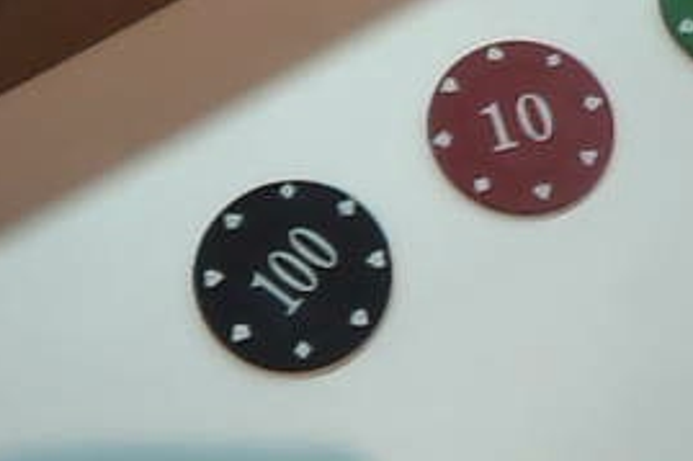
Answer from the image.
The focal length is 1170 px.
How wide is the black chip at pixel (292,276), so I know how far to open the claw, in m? 0.038 metres
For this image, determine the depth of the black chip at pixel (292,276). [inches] 8.9 inches
